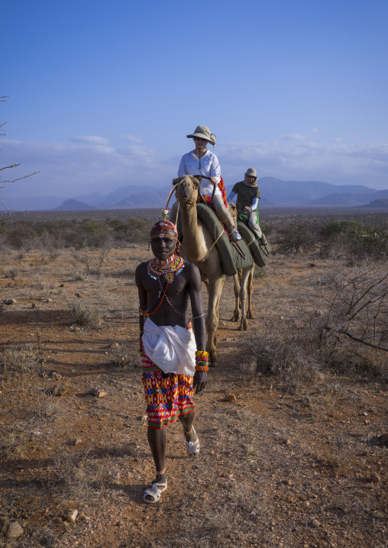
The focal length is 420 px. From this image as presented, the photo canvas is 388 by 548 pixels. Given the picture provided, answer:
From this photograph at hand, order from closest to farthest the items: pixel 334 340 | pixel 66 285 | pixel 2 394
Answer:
pixel 2 394
pixel 334 340
pixel 66 285

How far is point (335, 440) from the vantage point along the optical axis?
396cm

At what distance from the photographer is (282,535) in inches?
110

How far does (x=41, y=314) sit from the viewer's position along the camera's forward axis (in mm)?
8445

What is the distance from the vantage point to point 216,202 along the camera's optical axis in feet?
20.3

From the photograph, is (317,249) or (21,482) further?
(317,249)

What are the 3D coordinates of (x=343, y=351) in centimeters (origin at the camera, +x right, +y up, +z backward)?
(211, -110, -594)

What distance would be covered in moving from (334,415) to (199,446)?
1.55 m

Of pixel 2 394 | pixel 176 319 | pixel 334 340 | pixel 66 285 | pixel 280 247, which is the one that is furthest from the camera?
pixel 280 247

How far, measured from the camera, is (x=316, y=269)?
610 inches

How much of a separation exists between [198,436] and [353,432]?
4.95 ft

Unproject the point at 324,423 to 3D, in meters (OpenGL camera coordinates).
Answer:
(1.34, -1.54, -4.30)

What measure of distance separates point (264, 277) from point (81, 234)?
1580 centimetres

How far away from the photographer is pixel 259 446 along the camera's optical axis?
393 cm

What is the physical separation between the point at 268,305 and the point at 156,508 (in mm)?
6905

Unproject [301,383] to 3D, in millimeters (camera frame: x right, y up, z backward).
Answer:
(1315, -1343, -5152)

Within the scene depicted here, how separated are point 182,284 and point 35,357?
11.3 feet

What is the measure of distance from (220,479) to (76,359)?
336cm

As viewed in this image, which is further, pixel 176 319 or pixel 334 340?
pixel 334 340

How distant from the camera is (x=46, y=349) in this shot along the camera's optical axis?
6379 millimetres

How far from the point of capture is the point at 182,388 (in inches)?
129

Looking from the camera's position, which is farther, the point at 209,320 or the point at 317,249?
the point at 317,249

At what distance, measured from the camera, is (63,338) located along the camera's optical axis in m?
7.04
